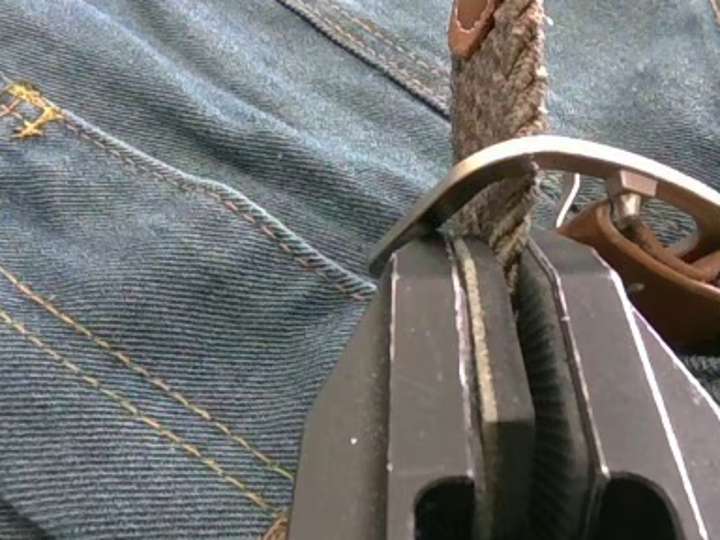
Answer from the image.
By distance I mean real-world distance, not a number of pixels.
- Checking: how far is the point at [645, 261] from the point at [426, 297]?
- 3.5 centimetres
- Compare the depth of the point at [413, 147] and the point at [426, 297]; which is closer to the camera?
- The point at [426, 297]
- Say how far the point at [569, 55] is from the point at [597, 314].
- 15.7 centimetres
